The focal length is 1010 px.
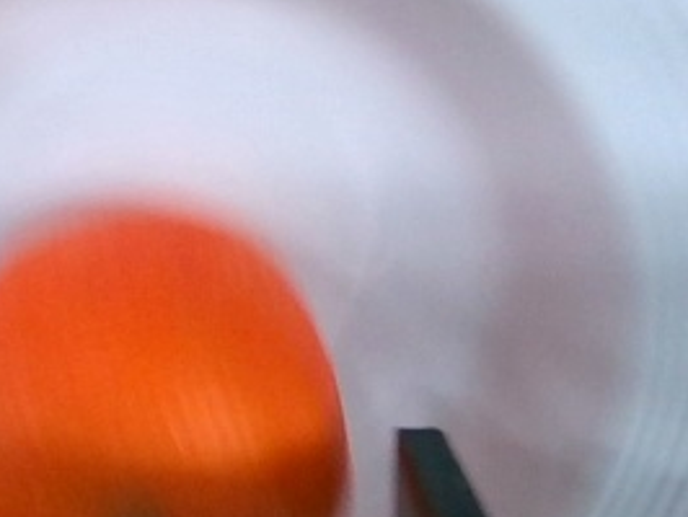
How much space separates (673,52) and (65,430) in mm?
113

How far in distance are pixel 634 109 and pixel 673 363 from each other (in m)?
0.05

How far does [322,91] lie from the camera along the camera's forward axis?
0.17 metres

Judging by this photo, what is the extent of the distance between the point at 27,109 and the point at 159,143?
24mm

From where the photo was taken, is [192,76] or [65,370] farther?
[192,76]

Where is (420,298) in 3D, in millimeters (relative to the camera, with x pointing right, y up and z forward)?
(14, -7, 192)

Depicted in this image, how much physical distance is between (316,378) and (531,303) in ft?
0.17

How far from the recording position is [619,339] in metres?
0.19

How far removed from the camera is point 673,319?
188 millimetres

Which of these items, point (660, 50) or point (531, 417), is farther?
point (531, 417)

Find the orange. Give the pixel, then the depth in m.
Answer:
[133, 430], 0.138 m

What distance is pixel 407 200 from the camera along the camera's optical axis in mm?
184

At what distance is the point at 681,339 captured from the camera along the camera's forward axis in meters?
0.19

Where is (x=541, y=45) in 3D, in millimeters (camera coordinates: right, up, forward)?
(32, 35, 169)

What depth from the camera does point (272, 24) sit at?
16.8 cm

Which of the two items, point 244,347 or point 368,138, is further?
point 368,138

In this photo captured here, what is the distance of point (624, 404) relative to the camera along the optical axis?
0.19 meters

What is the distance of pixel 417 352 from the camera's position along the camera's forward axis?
0.20 metres
